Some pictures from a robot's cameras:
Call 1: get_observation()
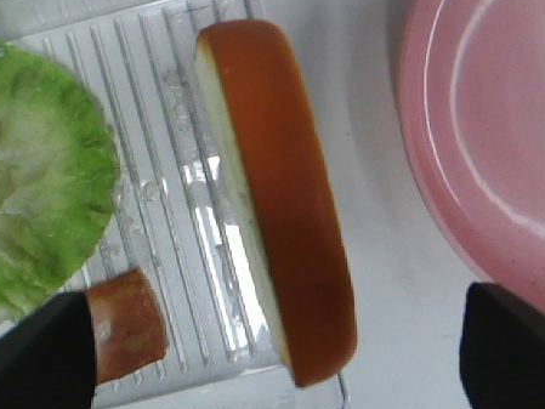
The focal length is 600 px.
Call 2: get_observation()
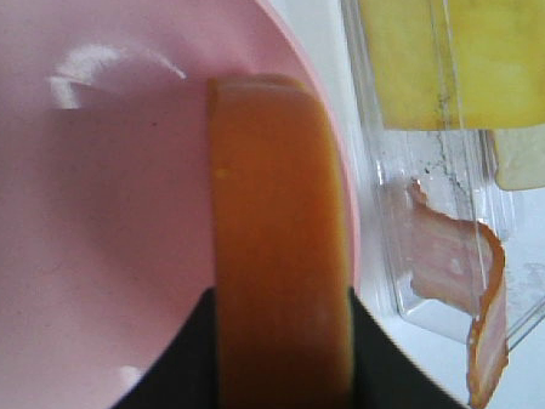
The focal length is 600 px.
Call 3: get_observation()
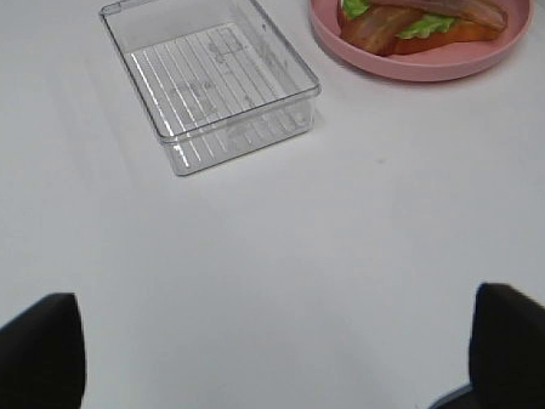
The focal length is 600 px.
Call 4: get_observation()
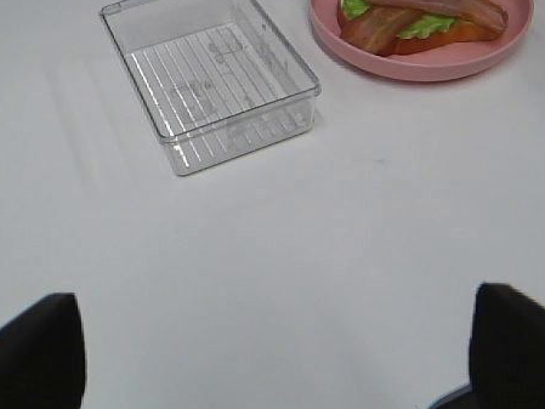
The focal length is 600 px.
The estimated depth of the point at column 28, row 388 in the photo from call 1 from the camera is 3.7 in.
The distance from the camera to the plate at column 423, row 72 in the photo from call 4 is 19.9 in.
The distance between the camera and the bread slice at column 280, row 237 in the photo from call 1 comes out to 5.1 in.
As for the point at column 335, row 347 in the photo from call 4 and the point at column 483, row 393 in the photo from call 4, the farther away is the point at column 335, row 347 in the photo from call 4.
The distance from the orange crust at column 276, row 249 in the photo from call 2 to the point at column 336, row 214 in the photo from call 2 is 0.4 in.
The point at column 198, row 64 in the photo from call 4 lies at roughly 21.8 in from the camera.
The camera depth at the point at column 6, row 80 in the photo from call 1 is 9.9 in.
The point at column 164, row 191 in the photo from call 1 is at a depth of 10.6 in.
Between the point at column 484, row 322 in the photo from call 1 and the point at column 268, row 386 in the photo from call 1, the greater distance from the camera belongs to the point at column 268, row 386 in the photo from call 1.
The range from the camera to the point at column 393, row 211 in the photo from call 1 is 10.6 in.
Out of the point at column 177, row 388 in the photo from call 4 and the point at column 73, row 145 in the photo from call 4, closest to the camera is the point at column 177, row 388 in the photo from call 4.
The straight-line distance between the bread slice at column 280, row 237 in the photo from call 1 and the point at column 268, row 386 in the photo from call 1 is 6.7 in.
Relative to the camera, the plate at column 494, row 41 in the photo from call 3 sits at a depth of 21.5 in.
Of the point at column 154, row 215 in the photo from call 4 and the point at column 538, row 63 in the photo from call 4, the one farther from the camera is the point at column 538, row 63 in the photo from call 4.
